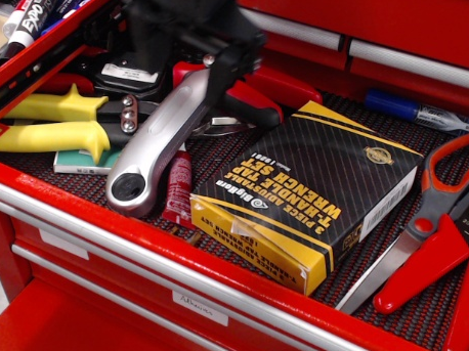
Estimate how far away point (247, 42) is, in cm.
37.7
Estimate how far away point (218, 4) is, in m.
0.383
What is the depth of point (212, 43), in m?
0.397
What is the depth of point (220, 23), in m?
0.381
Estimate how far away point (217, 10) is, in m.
0.387
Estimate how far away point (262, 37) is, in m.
0.379
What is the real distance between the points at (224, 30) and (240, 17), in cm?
1.5
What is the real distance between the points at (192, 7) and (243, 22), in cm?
3.3
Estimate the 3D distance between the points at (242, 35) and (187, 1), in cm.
3.8
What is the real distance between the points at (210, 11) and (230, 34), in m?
0.018
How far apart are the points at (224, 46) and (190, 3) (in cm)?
3.8
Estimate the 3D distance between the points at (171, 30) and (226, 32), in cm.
4.8
